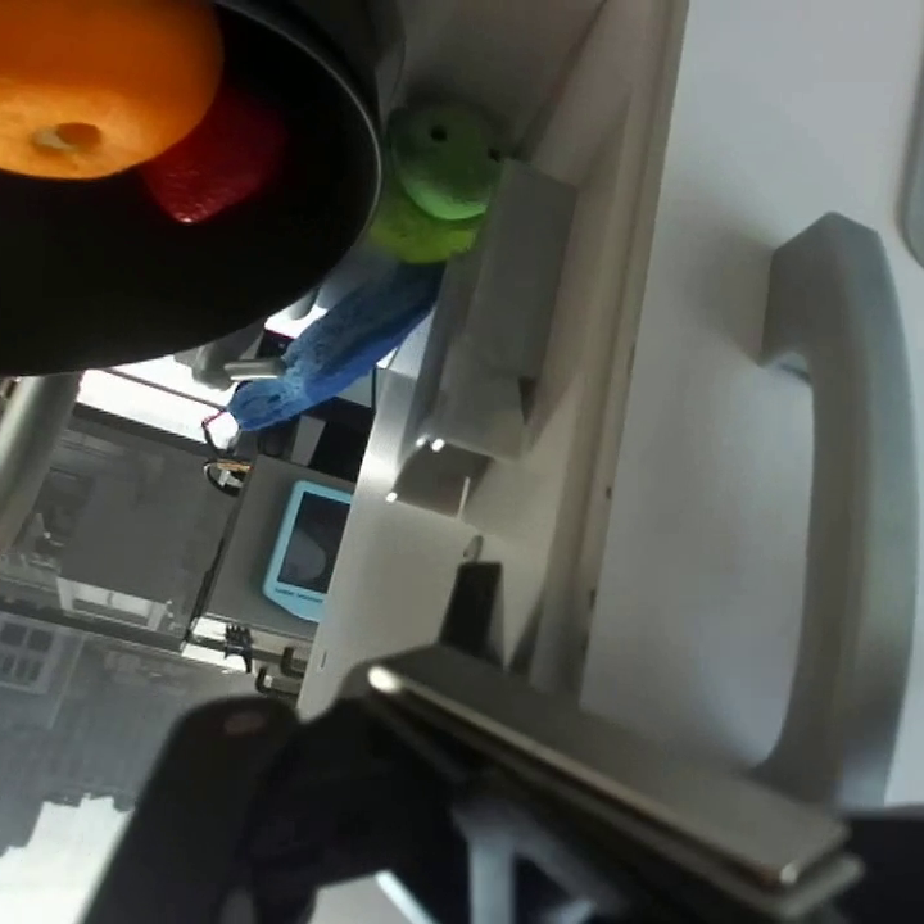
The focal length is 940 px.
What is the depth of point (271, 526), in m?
1.763
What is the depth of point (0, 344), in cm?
30.5
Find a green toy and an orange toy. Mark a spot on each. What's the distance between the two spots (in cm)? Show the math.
Green toy: at (442, 136), depth: about 28.7 cm
Orange toy: at (59, 87), depth: about 21.6 cm
Offset across the image: about 7.8 cm
Depth offset = 28.7 - 21.6 = 7.1 cm
Total distance = sqrt(offset across the image^2 + depth offset^2) = sqrt(7.8^2 + 7.1^2) = 10.5 cm
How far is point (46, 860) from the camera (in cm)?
336.7
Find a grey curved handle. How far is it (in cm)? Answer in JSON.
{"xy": [836, 342], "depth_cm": 16.5}
